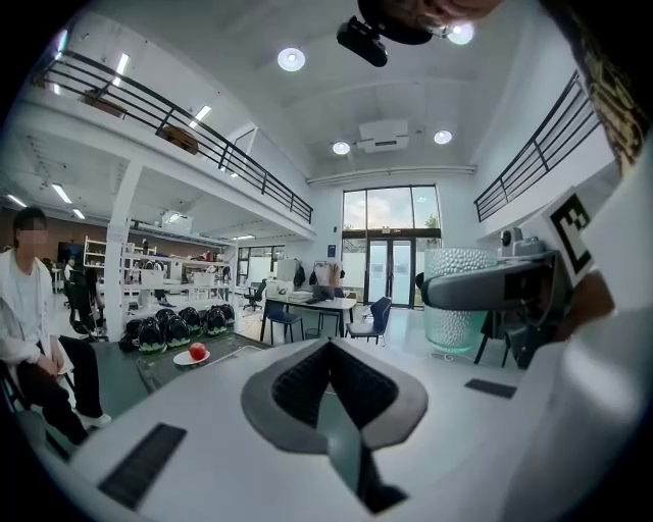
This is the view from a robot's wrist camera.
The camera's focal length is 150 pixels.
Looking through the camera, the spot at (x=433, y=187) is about 4.55 m away.
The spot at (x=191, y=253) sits 5.26 m from the camera.
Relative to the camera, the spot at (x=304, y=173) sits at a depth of 5.24 m.
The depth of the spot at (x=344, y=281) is 5.47 m.
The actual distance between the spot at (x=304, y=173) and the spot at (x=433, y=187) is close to 4.69 m.
